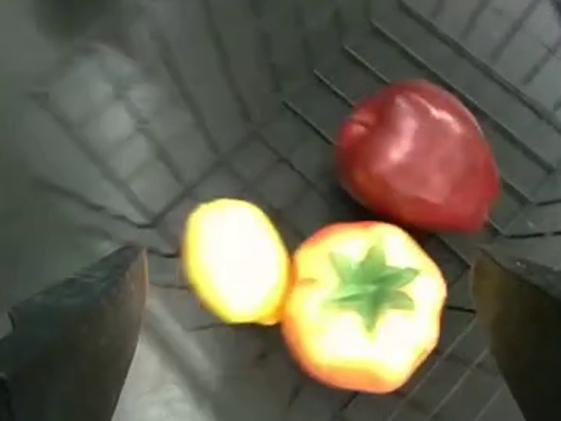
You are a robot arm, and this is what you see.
<question>Can you tell how far the point at (492, 339) is from the camera?</question>
<answer>Approximately 101 mm.</answer>
<question>Can you tell how far the point at (479, 134) is from the camera?</question>
<answer>Approximately 255 mm.</answer>
<question>Can you tell how far the point at (319, 361) is from the camera?</question>
<answer>Approximately 237 mm.</answer>
